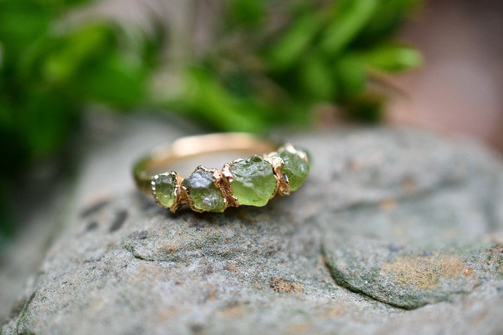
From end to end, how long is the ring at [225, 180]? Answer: 2.0 centimeters
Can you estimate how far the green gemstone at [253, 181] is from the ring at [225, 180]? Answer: 0.3 centimeters
